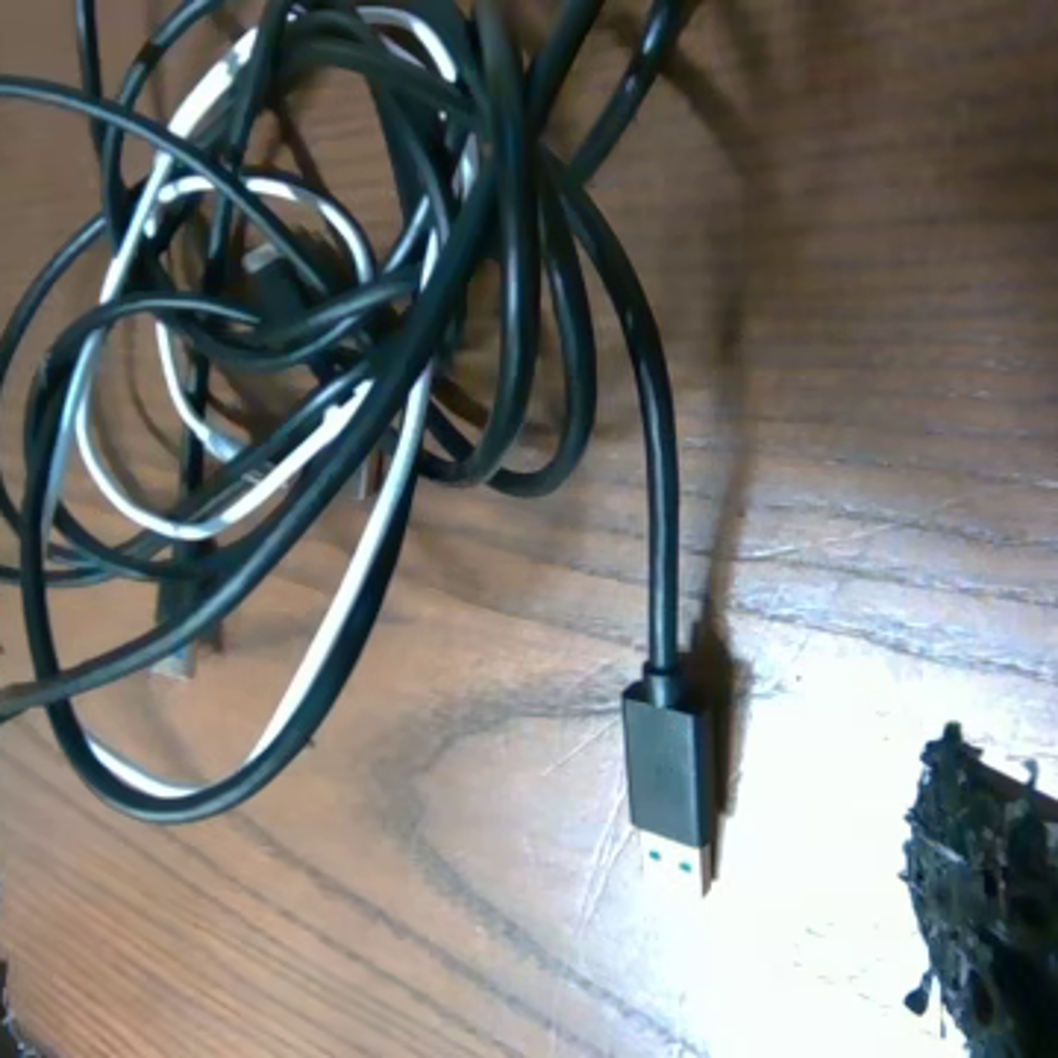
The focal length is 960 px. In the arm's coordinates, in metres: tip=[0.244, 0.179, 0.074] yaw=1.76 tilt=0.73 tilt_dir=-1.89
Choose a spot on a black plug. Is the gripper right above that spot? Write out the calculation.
Black plug: pixel (668, 771)
Spot straight below the gripper: (739, 688)
Error right in the picture ≈ -0.009 m
Error up in the picture ≈ -0.016 m
Picture right, in the arm's axes = (cos(yaw), sin(yaw)) = (cos(1.76), sin(1.76)) = (-0.188, 0.982)
Picture up, in the arm's axes = (-sin(yaw), cos(yaw)) = (-0.982, -0.188)
Move = error right × picture right + error up × picture up = -0.009 × (-0.188, 0.982) + (-0.016) × (-0.982, -0.188) = (0.017, -0.006) m
Goal = tip + move = (0.244, 0.179) + (0.017, -0.006) = (0.261, 0.173) m
Distance to move = √(0.017² + (-0.006)²) = 0.018 m
Lined up (within 0.02 m)? 0.018 < 0.02, so yes
